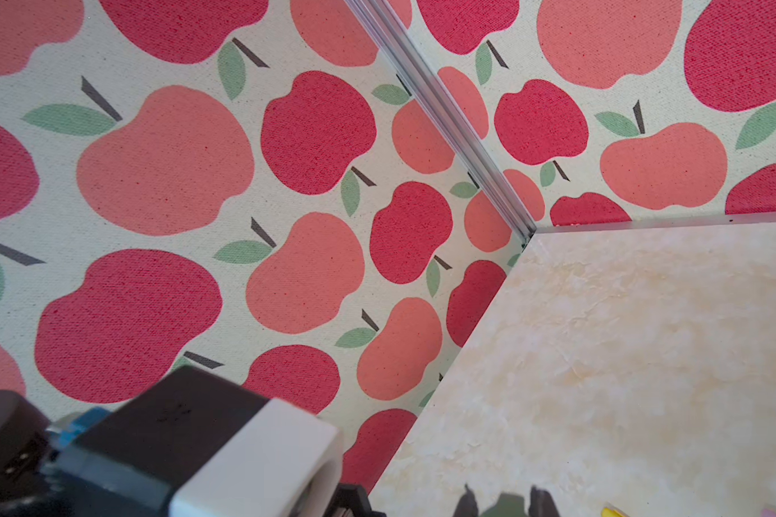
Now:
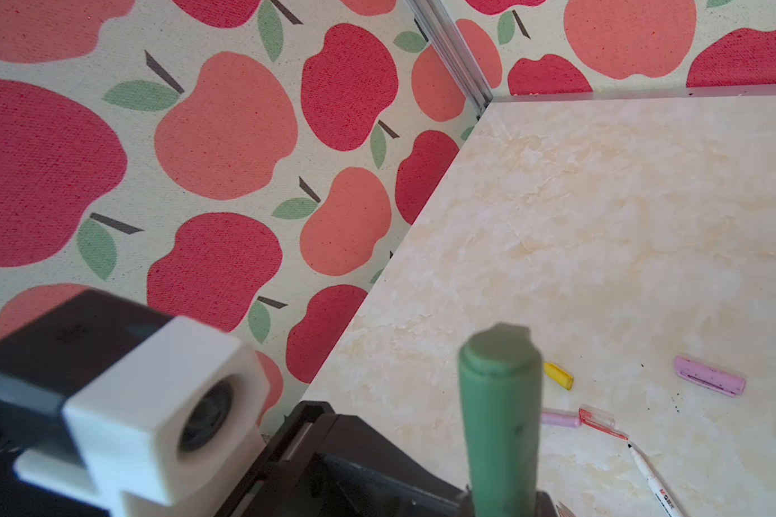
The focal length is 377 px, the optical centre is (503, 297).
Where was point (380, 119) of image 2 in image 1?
[436, 254]
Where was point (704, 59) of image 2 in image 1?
[740, 190]
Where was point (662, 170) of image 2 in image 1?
[712, 295]
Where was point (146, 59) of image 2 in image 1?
[251, 223]
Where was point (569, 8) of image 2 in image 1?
[604, 156]
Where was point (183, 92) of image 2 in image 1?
[275, 246]
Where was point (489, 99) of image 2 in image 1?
[533, 230]
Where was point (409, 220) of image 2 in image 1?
[458, 343]
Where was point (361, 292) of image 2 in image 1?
[411, 416]
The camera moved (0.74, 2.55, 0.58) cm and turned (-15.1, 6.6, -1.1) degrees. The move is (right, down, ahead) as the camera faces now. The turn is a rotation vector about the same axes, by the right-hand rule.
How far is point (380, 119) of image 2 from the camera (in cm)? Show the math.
Same point in image 1: (436, 254)
Lens distortion: small, but non-square pixels can throw off triangulation
Estimated depth: about 66.0 cm
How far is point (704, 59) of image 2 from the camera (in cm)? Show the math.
Same point in image 1: (740, 190)
Lens distortion: small, but non-square pixels can throw off triangulation
Estimated depth: about 48.9 cm
